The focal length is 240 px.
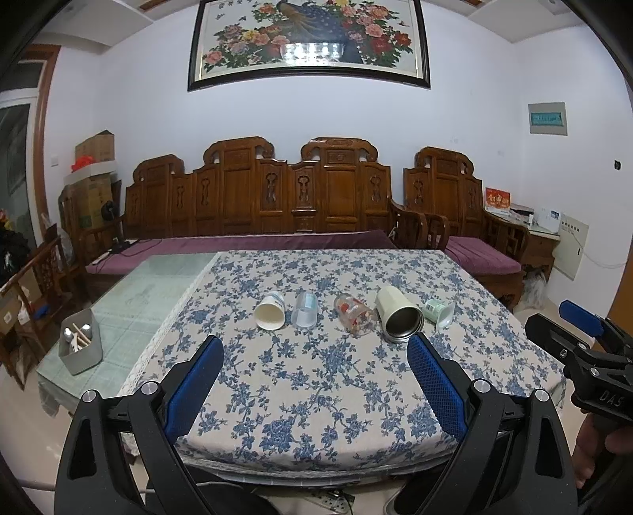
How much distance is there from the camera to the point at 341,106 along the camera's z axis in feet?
4.60

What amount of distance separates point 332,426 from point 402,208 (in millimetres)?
1307

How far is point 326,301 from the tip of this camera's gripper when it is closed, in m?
0.52

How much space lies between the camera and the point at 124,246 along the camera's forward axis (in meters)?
1.38

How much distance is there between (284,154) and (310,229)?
557 mm

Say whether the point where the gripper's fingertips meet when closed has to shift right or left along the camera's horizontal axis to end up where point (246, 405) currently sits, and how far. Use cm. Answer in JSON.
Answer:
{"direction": "left", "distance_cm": 11.8}

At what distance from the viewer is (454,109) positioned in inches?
53.57

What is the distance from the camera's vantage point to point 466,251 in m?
1.25

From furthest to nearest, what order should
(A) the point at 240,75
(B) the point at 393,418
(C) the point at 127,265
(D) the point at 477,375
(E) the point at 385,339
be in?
(A) the point at 240,75
(C) the point at 127,265
(E) the point at 385,339
(D) the point at 477,375
(B) the point at 393,418

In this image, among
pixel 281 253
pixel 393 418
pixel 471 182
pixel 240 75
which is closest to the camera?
pixel 393 418

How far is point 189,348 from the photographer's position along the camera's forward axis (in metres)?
0.46

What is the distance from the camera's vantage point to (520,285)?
3.739ft

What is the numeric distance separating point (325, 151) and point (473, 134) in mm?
1227

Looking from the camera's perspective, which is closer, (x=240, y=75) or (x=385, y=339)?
(x=385, y=339)

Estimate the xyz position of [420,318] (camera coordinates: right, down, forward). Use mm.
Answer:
(227, 106, 489)

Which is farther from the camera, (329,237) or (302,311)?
(329,237)

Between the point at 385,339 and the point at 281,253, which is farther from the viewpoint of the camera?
the point at 281,253

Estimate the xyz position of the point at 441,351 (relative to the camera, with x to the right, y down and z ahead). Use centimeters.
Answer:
(27.2, 17.9, 45.8)

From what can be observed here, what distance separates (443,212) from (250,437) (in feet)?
5.88

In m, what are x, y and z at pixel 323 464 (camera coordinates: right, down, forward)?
(0.011, 0.293, 0.280)

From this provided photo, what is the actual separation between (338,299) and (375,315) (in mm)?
94

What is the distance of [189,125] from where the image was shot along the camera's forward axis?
1.41 m

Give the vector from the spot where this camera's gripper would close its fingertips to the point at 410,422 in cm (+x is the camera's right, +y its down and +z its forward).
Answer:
(15.1, 21.1, 18.3)

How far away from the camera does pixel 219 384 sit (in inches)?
15.19

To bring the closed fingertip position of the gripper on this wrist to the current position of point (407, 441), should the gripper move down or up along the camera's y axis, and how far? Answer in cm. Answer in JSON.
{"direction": "down", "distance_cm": 22.6}

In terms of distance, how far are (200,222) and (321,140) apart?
1.02 meters

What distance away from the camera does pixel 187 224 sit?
5.206ft
